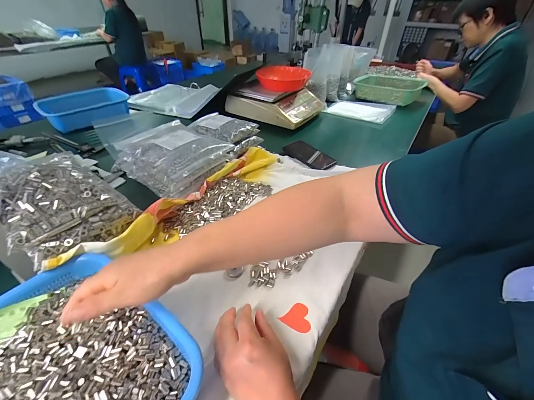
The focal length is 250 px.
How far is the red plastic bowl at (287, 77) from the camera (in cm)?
97.6
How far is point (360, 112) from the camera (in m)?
1.046
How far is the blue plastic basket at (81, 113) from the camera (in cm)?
96.0
